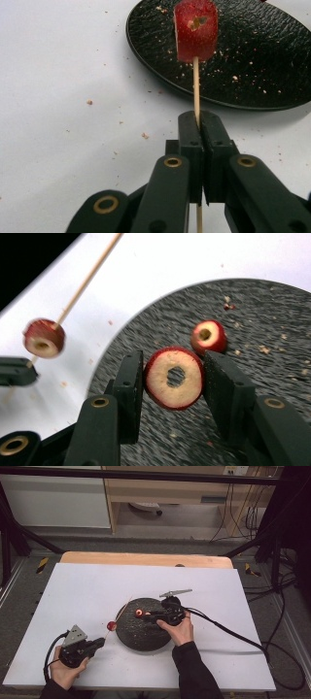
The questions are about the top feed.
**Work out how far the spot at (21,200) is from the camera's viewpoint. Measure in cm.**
13.1

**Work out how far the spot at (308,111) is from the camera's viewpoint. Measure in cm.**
18.3

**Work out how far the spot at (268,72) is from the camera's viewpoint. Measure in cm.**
19.7

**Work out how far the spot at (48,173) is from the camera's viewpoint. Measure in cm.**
14.1

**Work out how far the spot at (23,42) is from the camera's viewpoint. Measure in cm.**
21.8

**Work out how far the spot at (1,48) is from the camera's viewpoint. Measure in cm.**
21.1

